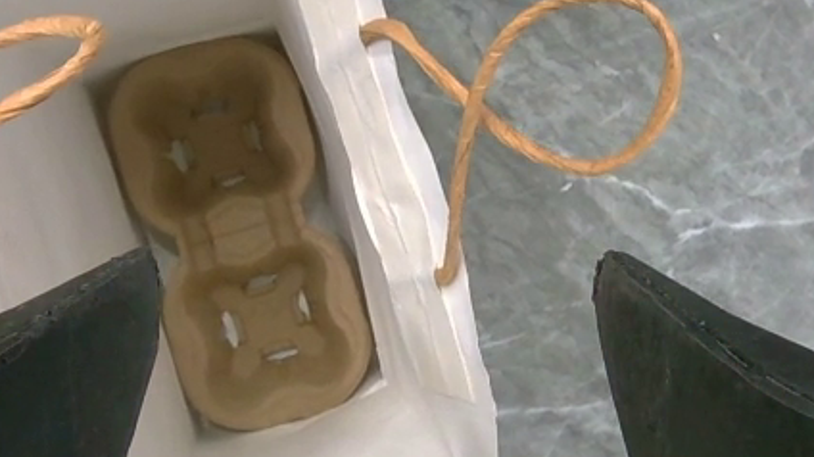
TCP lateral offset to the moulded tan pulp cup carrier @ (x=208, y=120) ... 111 mm left
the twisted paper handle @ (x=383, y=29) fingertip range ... 86 mm
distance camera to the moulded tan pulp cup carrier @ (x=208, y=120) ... 444 mm
